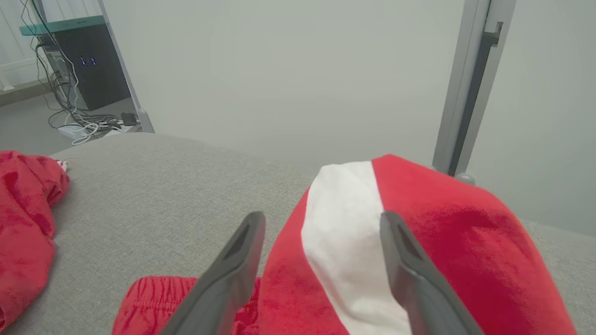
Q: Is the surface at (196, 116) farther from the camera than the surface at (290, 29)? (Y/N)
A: Y
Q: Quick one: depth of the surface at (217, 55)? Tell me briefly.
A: 76.8 centimeters from the camera.
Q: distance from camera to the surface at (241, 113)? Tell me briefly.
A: 81.4 centimeters, roughly.
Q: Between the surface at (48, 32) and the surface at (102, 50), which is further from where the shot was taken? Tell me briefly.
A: Looks like the surface at (102, 50).
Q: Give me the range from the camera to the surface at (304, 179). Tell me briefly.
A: It's about 34.0 centimeters away.
